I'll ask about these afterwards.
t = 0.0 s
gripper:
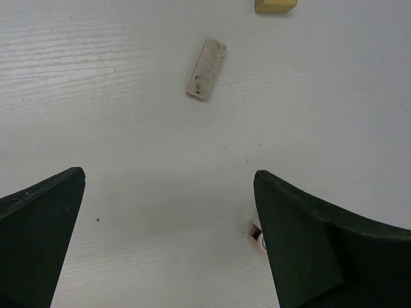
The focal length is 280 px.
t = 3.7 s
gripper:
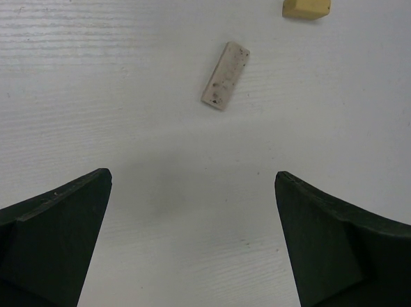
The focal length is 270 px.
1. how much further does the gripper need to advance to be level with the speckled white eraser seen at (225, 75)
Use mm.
Approximately 102 millimetres.
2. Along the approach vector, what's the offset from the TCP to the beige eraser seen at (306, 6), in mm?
142 millimetres in the pointing direction.
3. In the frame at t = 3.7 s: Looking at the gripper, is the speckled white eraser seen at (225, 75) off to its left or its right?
Going by the photo, right.
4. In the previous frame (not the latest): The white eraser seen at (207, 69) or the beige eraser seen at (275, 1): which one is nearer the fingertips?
closer: the white eraser
